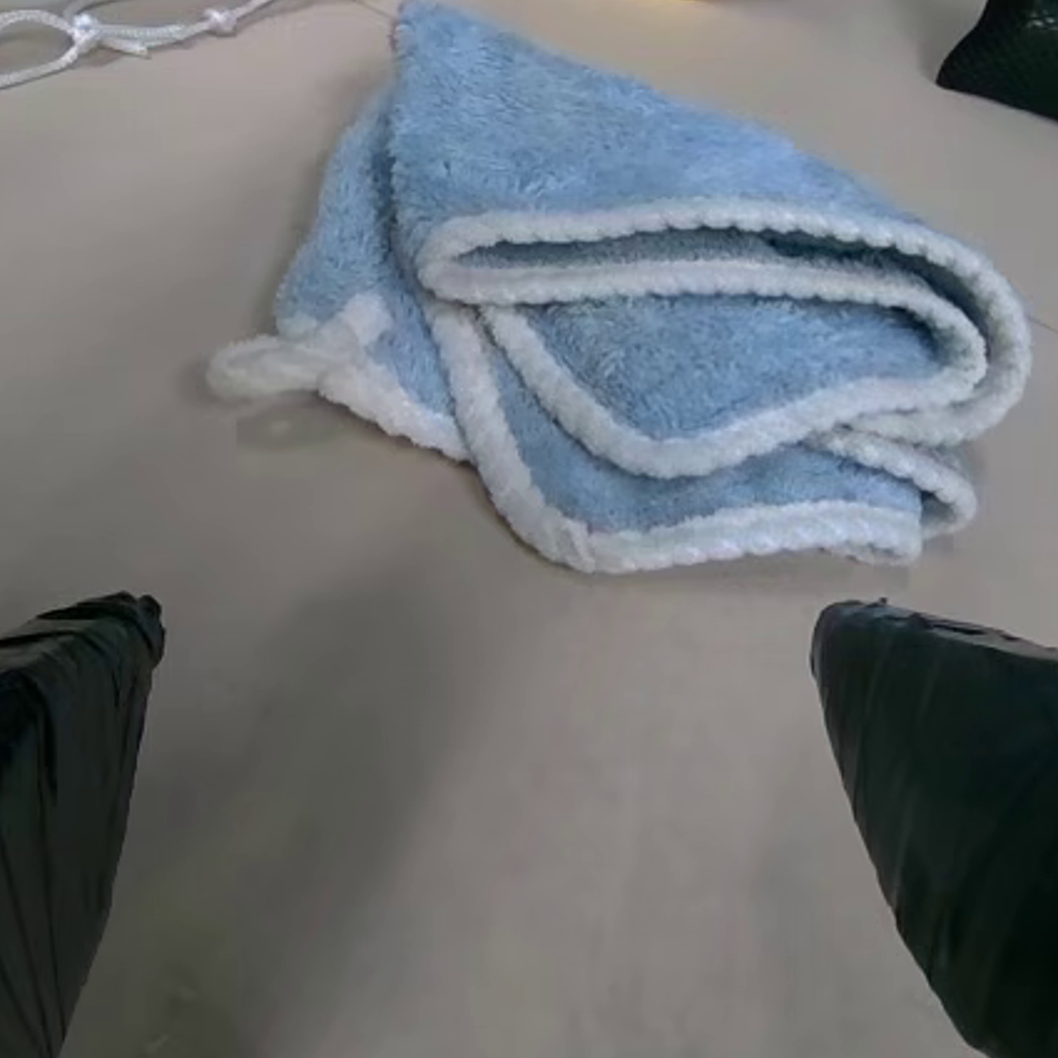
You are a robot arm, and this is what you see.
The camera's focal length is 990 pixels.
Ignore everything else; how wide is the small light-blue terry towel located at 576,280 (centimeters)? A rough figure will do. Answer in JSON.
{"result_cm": 16}
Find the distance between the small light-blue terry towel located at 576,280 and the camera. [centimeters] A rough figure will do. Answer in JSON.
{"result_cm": 20}
